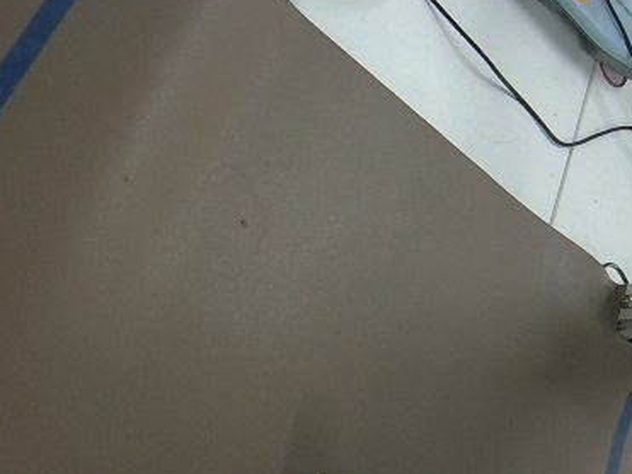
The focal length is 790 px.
<question>how much farther is the spot at (482, 128) compared to the spot at (361, 386)</question>
<answer>Roughly 24.4 cm farther from the camera.</answer>
<question>The spot at (394, 188) is how far from the camera?</question>
<answer>The camera is 41.8 cm from the spot at (394, 188).</answer>
<question>Taking depth into account, what's the distance between the spot at (97, 106) and the spot at (552, 418)?</question>
<answer>Around 30.2 cm.</answer>
<question>Looking at this photo, is the spot at (552, 418) or the spot at (145, 58) farther from where the picture was taken?</question>
<answer>Looks like the spot at (552, 418).</answer>
<question>How far is the spot at (97, 106) from where the picture was taken?</question>
<answer>Maybe 32.5 cm.</answer>
<question>what is distance of the spot at (477, 416) to the camera</question>
<answer>Around 42.4 cm.</answer>
